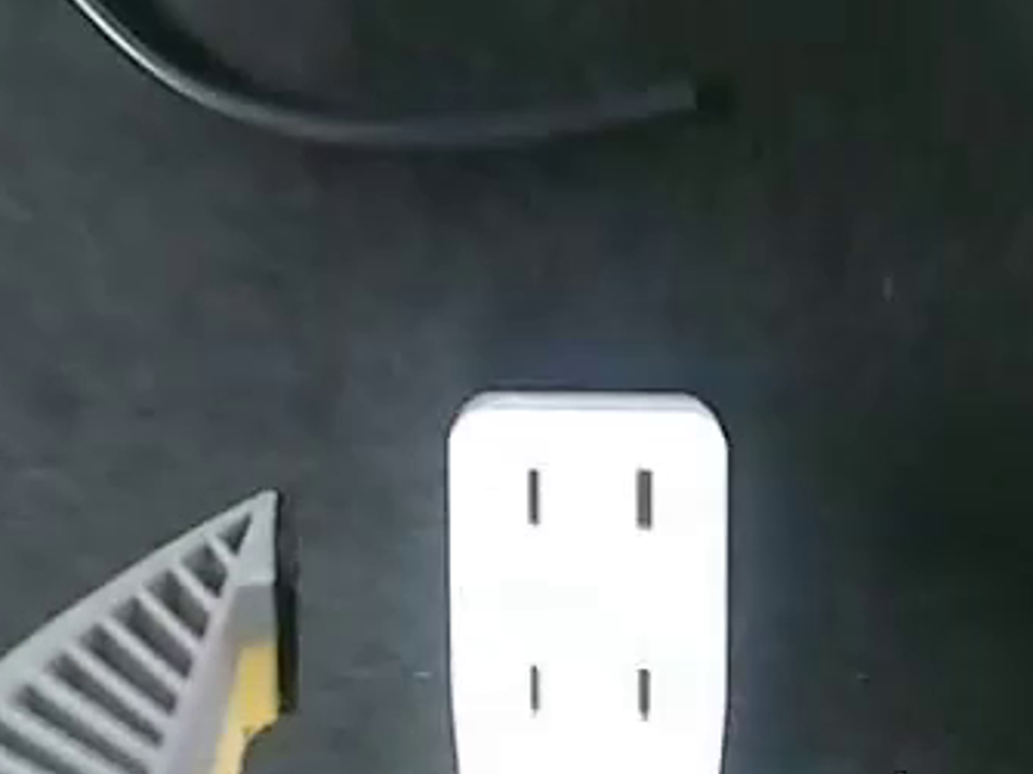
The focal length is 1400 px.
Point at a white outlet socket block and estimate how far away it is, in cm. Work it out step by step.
Location: (590, 501)
Edge pixels: (451, 641), (726, 641)
Apparent span = 726 − 451 = 275 px
Physical span ≈ 3.0 cm
Depth = focal length × physical span / apparent span = 1400 × 3.0 / 275 = 15.3 cm
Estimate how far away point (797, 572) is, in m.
0.175
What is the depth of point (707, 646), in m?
0.154
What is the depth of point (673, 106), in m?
0.173
